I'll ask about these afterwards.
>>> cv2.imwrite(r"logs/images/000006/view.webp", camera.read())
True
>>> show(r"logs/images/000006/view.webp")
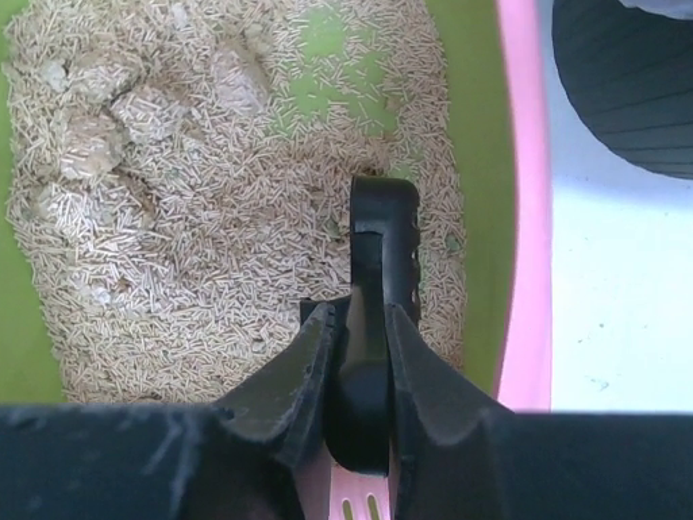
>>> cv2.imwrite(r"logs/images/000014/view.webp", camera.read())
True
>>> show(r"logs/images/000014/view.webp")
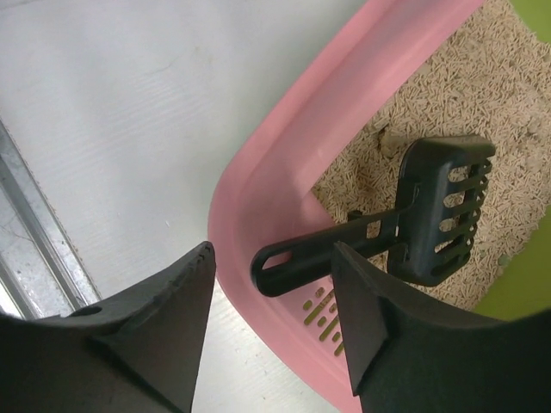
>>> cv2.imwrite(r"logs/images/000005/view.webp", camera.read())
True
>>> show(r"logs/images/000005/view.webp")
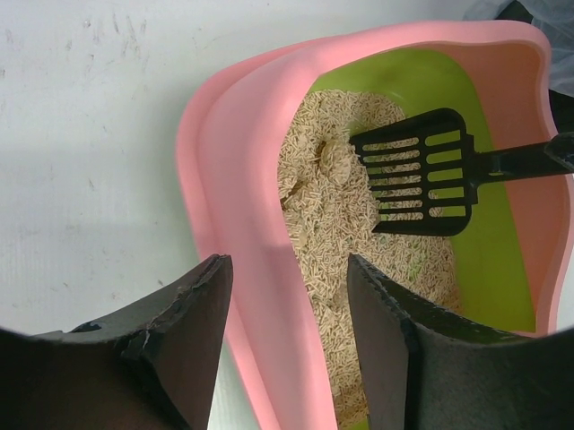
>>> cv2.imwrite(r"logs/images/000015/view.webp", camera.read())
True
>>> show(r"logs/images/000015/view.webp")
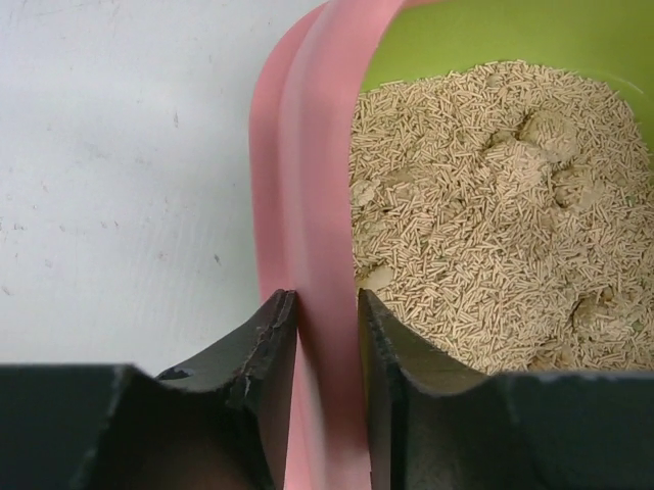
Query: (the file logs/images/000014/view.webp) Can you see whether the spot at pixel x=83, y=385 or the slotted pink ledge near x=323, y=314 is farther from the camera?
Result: The slotted pink ledge near x=323, y=314 is more distant.
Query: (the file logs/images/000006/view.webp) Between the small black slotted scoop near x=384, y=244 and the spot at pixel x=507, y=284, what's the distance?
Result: My estimate is 4.8 cm.
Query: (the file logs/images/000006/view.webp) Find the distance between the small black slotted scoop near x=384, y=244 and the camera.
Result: Somewhere near 20.2 cm.
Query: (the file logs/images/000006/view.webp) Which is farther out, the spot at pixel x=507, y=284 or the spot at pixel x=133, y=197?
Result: The spot at pixel x=133, y=197 sits farther back.
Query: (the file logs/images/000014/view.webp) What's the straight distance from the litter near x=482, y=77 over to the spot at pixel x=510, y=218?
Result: Estimated: 13.1 cm.
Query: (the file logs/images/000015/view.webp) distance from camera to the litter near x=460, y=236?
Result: I'd say 23.1 cm.
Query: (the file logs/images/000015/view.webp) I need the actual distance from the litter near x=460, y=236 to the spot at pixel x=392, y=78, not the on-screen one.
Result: I'd say 10.3 cm.
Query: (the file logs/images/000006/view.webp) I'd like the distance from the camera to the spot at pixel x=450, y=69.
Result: 28.8 cm from the camera.
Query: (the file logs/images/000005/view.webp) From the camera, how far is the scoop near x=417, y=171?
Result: I'd say 30.1 cm.
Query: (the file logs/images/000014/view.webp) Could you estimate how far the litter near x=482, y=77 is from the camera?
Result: Approximately 27.1 cm.
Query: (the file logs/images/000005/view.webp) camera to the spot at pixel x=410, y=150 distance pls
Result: The depth is 30.4 cm.
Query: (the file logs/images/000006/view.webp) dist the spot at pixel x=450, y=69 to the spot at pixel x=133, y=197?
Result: It comes to 18.3 cm.
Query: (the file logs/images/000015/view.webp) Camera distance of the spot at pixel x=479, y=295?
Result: It's roughly 23.1 cm from the lens.
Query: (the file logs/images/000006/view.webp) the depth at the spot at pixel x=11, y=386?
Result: I'd say 26.9 cm.
